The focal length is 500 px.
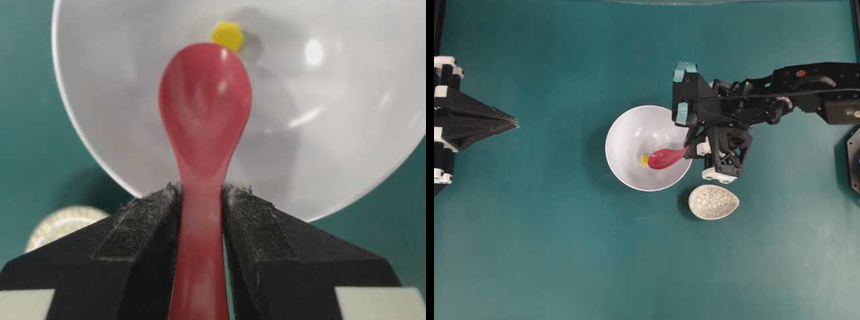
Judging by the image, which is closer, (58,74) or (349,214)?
(58,74)

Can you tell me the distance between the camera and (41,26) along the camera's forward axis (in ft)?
0.880

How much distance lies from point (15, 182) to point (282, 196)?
164 mm

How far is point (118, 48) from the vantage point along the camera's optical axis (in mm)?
215

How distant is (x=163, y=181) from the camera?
0.196m

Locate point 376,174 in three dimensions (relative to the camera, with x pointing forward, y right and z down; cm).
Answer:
(17.6, 5.7, 0.5)

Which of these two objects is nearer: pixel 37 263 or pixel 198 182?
pixel 37 263

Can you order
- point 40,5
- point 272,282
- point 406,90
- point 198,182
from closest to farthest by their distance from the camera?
point 272,282 → point 198,182 → point 406,90 → point 40,5

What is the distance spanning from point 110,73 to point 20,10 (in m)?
0.096

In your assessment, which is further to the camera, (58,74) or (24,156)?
(24,156)

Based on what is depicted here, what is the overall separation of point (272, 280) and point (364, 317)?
15 millimetres

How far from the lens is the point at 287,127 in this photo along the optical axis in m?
0.223

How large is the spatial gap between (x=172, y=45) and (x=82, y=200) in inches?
3.87

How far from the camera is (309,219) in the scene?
6.96 inches

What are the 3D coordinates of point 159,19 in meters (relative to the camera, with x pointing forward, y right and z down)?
(0.226, -0.024, -0.063)

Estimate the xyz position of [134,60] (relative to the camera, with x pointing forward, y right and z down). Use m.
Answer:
(0.221, -0.035, -0.043)

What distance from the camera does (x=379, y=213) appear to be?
0.242 metres

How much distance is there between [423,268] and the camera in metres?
0.240

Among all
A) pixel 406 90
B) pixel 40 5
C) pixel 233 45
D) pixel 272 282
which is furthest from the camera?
pixel 40 5

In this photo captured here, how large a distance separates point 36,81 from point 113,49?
8.0 centimetres

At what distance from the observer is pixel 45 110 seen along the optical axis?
272 mm

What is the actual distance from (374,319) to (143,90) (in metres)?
0.167

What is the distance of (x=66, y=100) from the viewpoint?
0.189 m
